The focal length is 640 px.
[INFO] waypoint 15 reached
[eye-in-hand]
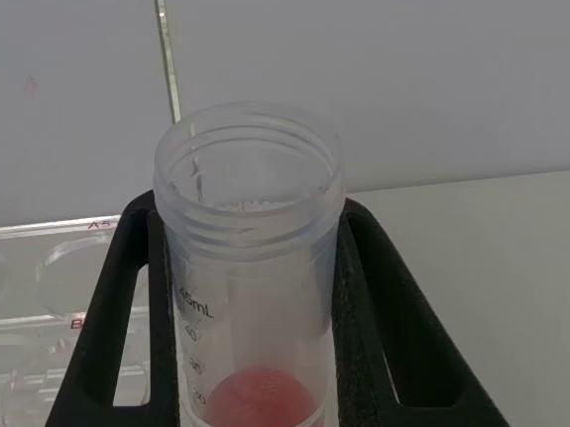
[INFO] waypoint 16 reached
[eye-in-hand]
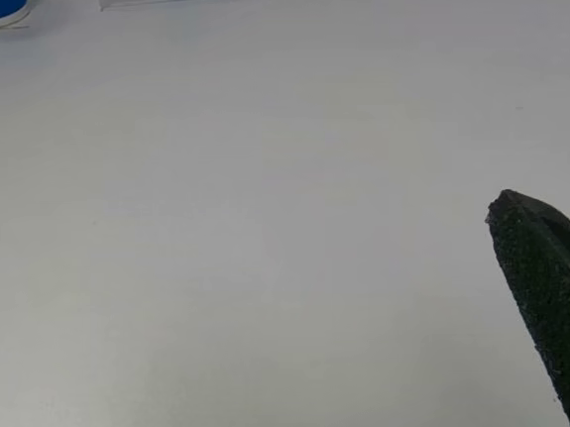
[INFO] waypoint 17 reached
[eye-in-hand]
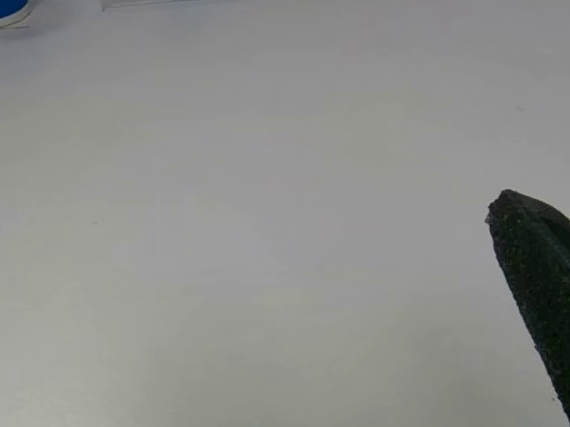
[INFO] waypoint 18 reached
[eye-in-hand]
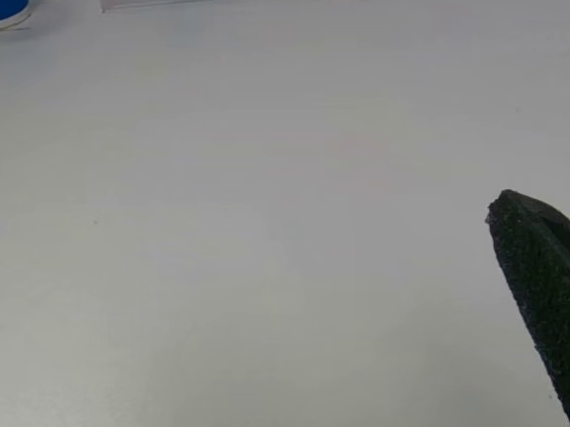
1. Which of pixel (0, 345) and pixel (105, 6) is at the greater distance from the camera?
pixel (105, 6)
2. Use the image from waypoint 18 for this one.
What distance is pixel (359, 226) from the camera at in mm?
322
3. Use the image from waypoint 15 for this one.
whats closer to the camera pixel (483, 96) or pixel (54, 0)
pixel (54, 0)
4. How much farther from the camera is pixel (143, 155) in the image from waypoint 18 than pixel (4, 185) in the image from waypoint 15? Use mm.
90
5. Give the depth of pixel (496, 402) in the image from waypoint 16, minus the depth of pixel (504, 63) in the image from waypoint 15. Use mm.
-43
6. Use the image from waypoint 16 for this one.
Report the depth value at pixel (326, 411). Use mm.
240
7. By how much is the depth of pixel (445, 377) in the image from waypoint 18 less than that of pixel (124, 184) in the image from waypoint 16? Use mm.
91
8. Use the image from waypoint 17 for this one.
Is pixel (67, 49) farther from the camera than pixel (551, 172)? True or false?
True.
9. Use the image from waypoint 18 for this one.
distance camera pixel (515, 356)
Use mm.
262
